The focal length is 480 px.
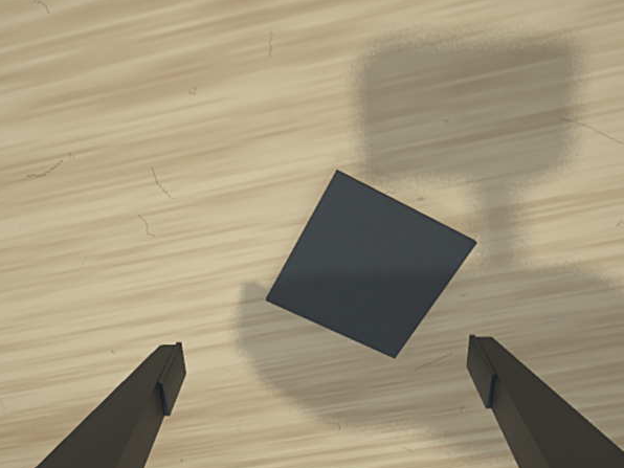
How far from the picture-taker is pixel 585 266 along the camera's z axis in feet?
0.576

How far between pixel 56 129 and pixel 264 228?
0.077m

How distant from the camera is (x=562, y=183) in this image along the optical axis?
0.164m

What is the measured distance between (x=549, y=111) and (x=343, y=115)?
66 millimetres

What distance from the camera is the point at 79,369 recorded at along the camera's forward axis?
198 millimetres

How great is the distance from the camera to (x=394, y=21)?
0.477 ft

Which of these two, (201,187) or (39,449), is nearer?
(201,187)

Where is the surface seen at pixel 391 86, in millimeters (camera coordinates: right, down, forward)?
(25, -47, 153)

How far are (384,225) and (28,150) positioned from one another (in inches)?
4.89

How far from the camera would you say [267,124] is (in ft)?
0.518

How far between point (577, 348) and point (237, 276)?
136 mm

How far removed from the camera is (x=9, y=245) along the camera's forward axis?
177 millimetres

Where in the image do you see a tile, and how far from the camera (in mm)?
(369, 266), 174 mm

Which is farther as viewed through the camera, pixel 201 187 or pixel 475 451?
pixel 475 451

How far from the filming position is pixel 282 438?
21.0 cm

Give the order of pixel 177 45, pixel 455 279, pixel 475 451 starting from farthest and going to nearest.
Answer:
pixel 475 451 → pixel 455 279 → pixel 177 45

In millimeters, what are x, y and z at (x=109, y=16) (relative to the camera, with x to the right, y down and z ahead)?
(-62, -66, 146)

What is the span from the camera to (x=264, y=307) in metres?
0.185
